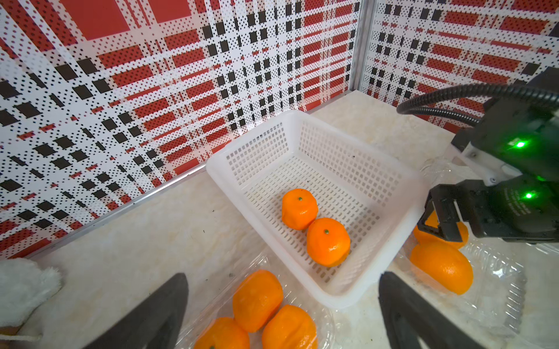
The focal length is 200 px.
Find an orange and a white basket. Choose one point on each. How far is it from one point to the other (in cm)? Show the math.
Orange: at (329, 241), depth ≈ 31.9 cm
White basket: at (293, 151), depth ≈ 54.6 cm
Offset in the image plane ≈ 16.5 cm
Depth offset = 54.6 − 31.9 = 22.7 cm
Distance = √(offset in the image plane² + depth offset²) = √(16.5² + 22.7²) = 28.1 cm
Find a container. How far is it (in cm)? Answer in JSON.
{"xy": [297, 297], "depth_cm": 32.5}
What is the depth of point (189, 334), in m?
0.303
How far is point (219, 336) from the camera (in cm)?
25.5
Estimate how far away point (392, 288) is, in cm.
8.5
